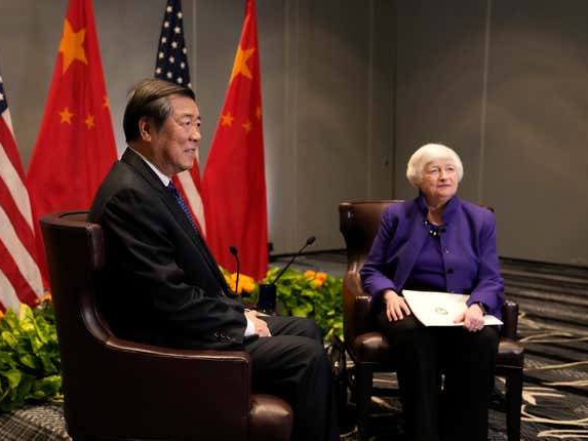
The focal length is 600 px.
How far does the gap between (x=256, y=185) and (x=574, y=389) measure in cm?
293

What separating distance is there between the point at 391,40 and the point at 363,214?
20.2 feet

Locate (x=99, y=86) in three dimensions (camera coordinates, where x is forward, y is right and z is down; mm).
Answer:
(4175, -1353, -929)

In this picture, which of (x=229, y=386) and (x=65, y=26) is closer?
(x=229, y=386)

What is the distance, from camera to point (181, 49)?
4690mm

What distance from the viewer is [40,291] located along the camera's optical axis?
3781 mm

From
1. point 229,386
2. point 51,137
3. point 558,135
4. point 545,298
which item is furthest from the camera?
point 558,135

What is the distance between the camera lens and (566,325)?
4.41 meters

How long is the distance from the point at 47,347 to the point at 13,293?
0.96m

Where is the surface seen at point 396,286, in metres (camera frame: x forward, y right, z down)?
(2.52, 0.43, 0.28)

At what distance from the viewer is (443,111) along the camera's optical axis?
809cm

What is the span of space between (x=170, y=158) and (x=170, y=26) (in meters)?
3.17

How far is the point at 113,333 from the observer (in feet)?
5.52

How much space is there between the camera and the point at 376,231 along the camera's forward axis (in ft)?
9.89

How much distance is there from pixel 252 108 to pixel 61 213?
129 inches

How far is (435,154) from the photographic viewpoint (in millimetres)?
2515

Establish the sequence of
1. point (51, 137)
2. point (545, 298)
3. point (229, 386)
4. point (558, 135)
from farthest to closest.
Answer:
point (558, 135) → point (545, 298) → point (51, 137) → point (229, 386)

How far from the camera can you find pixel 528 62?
7.19 m

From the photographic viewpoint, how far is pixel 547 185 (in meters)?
7.17

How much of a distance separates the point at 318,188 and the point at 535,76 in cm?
288

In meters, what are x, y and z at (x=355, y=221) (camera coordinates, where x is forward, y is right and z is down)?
(3.01, 0.31, 0.00)

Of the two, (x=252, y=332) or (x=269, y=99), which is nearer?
(x=252, y=332)

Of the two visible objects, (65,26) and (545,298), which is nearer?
(65,26)
